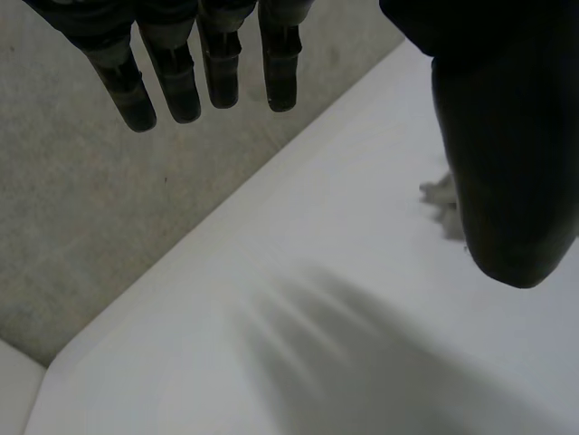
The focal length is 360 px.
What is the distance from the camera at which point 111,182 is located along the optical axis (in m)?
0.595

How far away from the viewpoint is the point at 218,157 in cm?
66.6

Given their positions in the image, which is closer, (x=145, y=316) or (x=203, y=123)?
(x=145, y=316)

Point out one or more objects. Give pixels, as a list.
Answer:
- towel [441, 195]

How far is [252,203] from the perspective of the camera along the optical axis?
1.906 ft

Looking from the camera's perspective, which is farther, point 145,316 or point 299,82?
point 299,82

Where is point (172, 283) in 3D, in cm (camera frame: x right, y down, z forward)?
(-17.3, 9.2, 51.9)

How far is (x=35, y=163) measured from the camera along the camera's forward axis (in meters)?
0.545

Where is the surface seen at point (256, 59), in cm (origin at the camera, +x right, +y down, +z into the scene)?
(-6.4, -30.3, 66.6)

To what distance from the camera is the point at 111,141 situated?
1.920ft

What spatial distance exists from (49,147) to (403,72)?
23.62 inches

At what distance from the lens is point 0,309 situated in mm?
558

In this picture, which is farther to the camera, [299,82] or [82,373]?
[299,82]

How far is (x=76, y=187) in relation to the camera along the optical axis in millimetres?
574

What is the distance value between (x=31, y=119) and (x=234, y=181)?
33.3cm

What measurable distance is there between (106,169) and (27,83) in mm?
160

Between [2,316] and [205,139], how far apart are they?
17.22 inches

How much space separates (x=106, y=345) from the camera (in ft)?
1.605
